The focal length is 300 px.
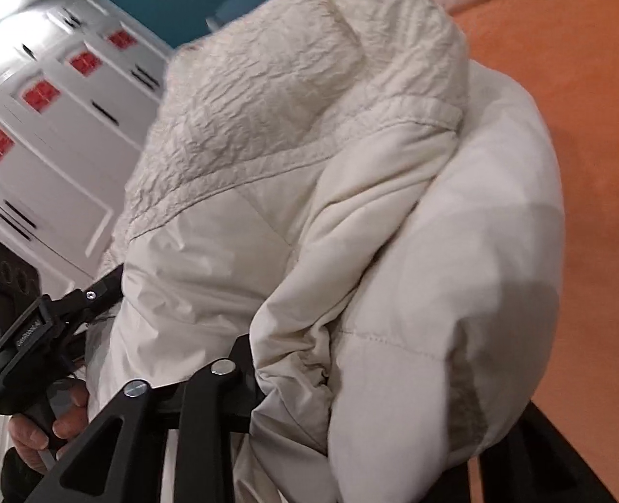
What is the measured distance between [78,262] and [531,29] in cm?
179.2

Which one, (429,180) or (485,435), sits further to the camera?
(429,180)

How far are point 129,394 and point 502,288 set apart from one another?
0.102 metres

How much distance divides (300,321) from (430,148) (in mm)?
65

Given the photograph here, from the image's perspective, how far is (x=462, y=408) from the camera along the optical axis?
54 millimetres

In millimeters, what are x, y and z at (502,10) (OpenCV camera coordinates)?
(365, -454, 332)

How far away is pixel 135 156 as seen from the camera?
4.729 ft

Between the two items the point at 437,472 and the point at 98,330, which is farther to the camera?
the point at 98,330

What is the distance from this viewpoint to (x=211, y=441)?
53mm

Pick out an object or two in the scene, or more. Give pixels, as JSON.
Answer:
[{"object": "jacket", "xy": [418, 258]}, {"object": "orange bed cover", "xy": [612, 162]}]

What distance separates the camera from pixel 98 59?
4.113 ft

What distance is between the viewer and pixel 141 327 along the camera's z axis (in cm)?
10.5

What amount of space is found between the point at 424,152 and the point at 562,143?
0.708 feet

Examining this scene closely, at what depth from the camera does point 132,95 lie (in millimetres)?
1450

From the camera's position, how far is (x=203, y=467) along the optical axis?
0.046 m

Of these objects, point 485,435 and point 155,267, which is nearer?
point 485,435

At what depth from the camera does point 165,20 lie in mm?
1489

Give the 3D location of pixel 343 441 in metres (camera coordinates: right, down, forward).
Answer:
(0.008, 0.050, 0.066)
